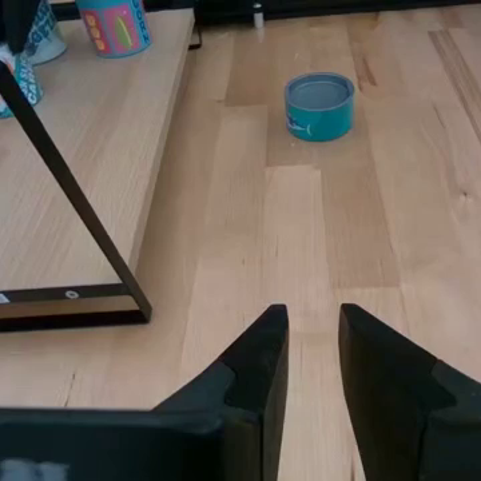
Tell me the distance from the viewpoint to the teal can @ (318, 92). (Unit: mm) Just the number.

399

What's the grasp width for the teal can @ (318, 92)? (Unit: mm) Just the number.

59

